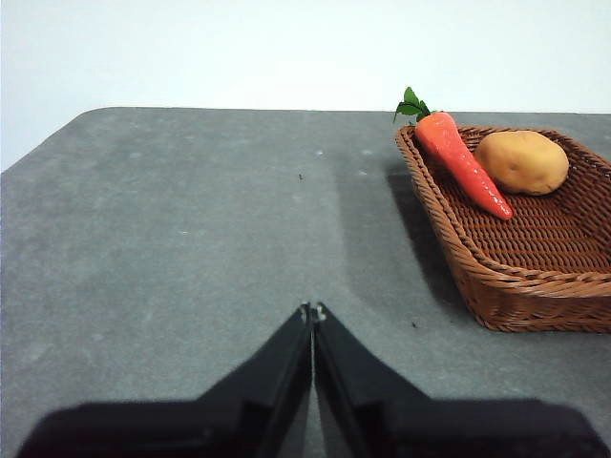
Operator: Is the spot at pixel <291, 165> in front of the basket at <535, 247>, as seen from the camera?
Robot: No
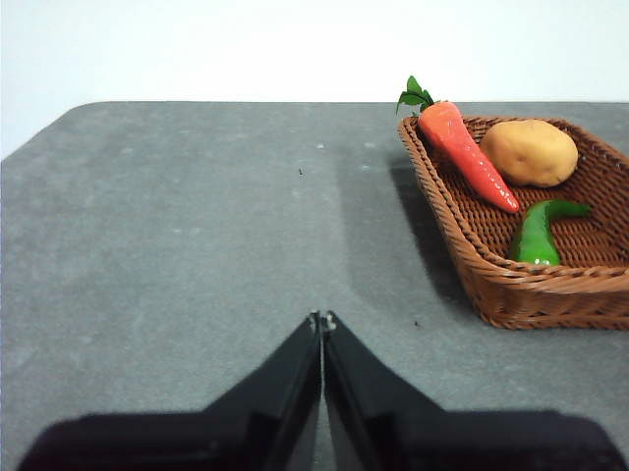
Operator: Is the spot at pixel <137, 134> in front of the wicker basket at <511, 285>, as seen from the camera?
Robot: No
